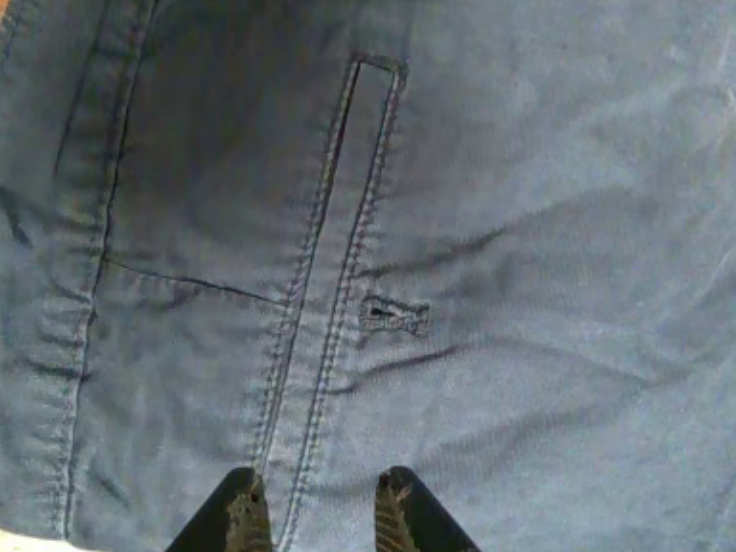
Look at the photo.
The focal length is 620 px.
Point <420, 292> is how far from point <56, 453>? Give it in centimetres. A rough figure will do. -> 11 cm
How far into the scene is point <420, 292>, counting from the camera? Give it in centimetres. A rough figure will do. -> 19 cm
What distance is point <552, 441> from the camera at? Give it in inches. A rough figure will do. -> 8 in
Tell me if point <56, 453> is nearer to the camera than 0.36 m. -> Yes
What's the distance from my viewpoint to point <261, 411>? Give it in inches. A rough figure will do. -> 7 in
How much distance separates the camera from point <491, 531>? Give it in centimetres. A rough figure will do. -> 20 cm
